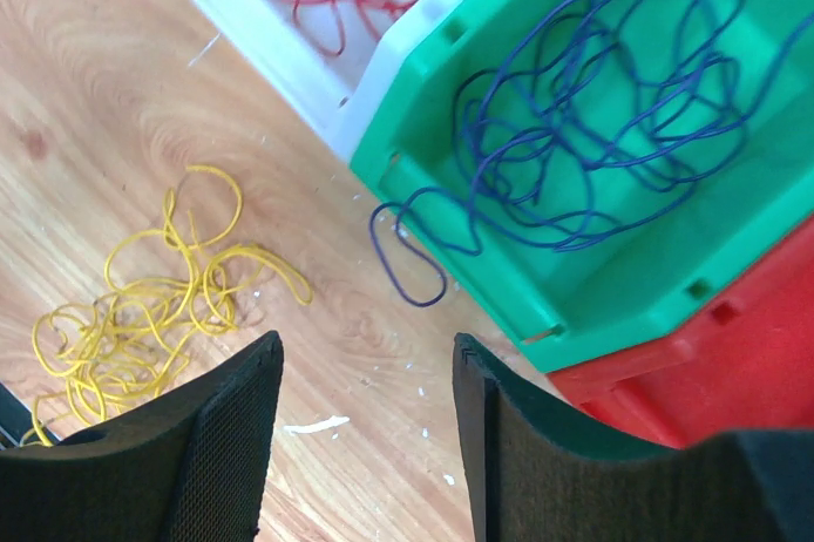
**how far till the fingertips are even with the red tray seen at (x=775, y=363)
(in cm)**
3.6

**How far across, left or right, is the red tray seen at (x=775, y=363) from the jaws? (in cm)**
right: 18.1

**What lateral offset separates the green tray seen at (x=578, y=304) from the gripper's fingertips? (in cm)**
right: 8.5

**Find the distance between the green tray seen at (x=578, y=304) and the camera. (in cm)**
21.1

